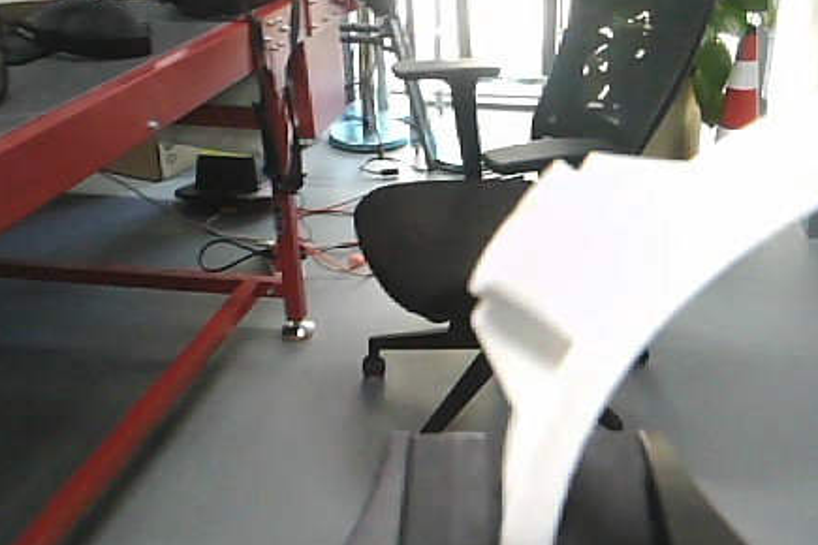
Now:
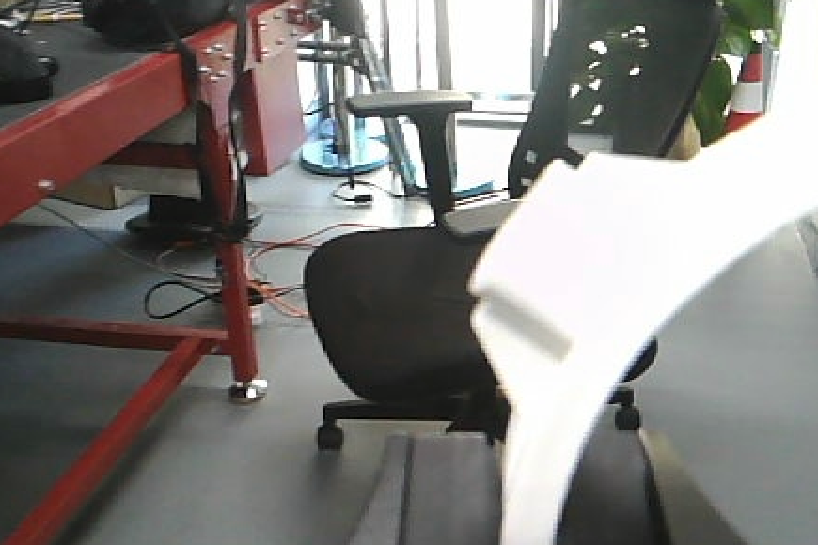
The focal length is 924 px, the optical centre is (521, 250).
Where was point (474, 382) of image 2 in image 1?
hidden
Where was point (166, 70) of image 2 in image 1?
[237, 37]
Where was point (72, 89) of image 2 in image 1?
[165, 49]
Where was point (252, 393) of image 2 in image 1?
[302, 332]
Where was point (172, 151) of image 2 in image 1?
[235, 112]
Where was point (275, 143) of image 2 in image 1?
[320, 111]
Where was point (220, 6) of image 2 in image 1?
out of view
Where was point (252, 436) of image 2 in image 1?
[304, 368]
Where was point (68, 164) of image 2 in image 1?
[168, 110]
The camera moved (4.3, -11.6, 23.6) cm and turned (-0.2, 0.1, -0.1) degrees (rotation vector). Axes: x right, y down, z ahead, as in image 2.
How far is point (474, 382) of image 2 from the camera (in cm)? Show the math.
Same point in image 1: hidden, so can't triangulate
Depth ≈ 141.1 cm
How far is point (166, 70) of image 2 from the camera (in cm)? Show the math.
Same point in image 1: (237, 37)
Lens distortion: small
Corrected for the turn = (237, 37) rotated by (0.2, -0.1, 0.1) degrees = (235, 33)
Disparity in x = 235 − 166 = 69 px
Pixels from centre = 235 − 521 = -286 px
Depth = (focal length × move right − pixels from centre × move ahead) / disparity = (924 × 4.3 − (-286) × 23.6) / 69 = (3973.2 − (-6749.6)) / 69 = 10722.8 / 69 = 155.4 cm
